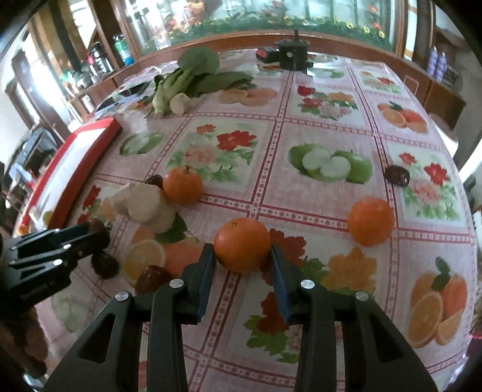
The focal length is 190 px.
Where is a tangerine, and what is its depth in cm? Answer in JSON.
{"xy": [181, 184], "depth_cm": 13.7}
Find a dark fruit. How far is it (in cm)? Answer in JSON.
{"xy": [153, 276], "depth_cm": 11.3}
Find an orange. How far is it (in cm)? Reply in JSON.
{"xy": [370, 222], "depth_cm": 9.9}
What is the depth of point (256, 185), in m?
0.159
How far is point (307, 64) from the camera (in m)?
0.269
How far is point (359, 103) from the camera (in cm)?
20.0
